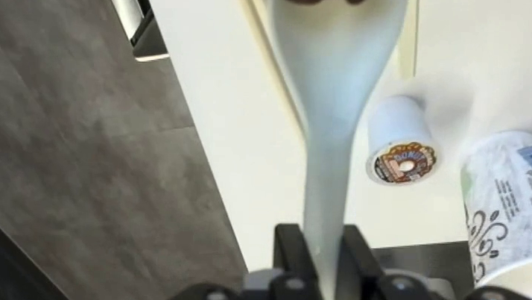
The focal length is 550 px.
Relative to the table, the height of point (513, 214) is 7 cm.
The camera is 28 cm above the table.
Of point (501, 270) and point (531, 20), point (531, 20) is lower.
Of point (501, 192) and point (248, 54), point (248, 54) is lower.
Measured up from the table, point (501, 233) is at 8 cm.
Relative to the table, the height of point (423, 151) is 5 cm.
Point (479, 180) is 3 cm above the table.
